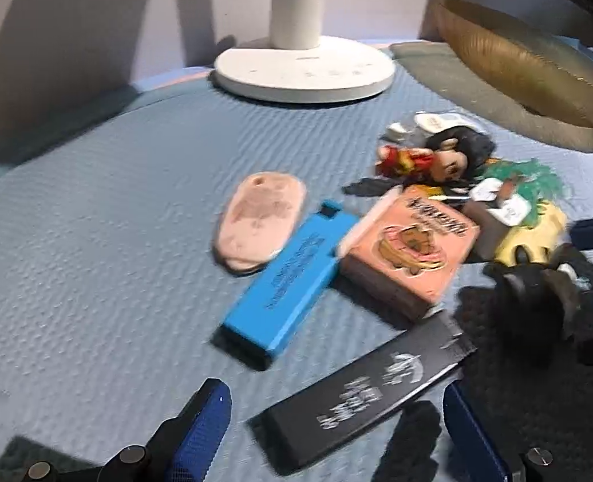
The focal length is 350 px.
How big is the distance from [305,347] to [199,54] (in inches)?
13.12

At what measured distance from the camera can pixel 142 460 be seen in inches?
2.56

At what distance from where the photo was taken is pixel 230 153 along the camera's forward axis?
0.679 ft

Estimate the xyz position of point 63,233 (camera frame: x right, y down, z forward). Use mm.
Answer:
(-129, -9, 164)

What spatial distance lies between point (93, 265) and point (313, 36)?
0.272m

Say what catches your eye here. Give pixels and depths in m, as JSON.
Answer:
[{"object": "ribbed golden bowl", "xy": [527, 63], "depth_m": 0.220}, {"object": "orange box", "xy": [409, 247], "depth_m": 0.136}, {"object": "blue box", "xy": [293, 278], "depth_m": 0.134}, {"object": "flat black box", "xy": [367, 396], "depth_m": 0.104}, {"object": "pink oval case", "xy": [257, 221], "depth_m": 0.156}]

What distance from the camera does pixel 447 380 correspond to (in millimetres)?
118

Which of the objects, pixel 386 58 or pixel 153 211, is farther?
pixel 386 58

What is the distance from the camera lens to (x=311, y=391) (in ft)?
0.345

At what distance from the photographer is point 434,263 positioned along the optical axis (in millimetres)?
131

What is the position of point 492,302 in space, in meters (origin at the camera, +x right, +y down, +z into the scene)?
(0.090, 0.026, 0.141)

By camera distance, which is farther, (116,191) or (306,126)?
(306,126)

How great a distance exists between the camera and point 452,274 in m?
0.128

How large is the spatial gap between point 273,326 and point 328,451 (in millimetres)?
47

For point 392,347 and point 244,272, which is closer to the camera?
point 392,347

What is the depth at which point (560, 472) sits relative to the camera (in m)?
0.048

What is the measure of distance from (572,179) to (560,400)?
0.648 feet

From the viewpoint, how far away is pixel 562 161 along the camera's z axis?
0.766 feet
